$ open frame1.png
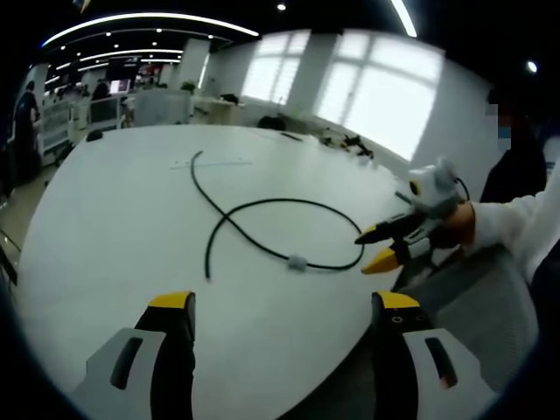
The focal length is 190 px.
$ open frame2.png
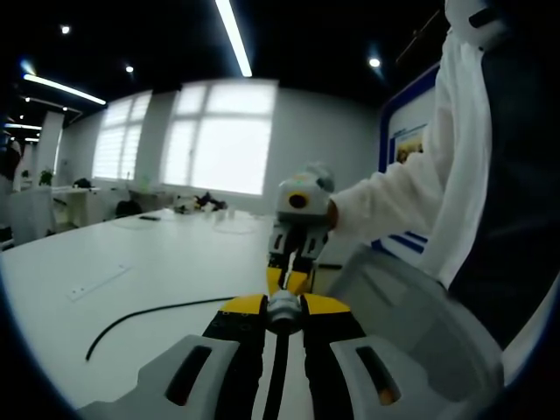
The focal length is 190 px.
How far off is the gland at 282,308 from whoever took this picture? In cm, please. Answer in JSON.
{"result_cm": 9.3}

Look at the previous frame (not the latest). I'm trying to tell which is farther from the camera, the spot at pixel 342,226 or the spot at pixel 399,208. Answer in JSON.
{"result": "spot at pixel 399,208"}

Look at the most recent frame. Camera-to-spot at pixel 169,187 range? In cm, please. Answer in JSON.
{"result_cm": 245.6}

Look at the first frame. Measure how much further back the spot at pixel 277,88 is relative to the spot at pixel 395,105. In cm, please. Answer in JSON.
{"result_cm": 130.7}

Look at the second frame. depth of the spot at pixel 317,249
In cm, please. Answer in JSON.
{"result_cm": 23.8}

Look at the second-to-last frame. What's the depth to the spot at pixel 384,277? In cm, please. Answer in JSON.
{"result_cm": 33.5}

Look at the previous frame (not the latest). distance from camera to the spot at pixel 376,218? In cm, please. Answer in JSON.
{"result_cm": 56.3}

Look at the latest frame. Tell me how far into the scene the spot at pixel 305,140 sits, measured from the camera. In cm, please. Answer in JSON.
{"result_cm": 237.2}

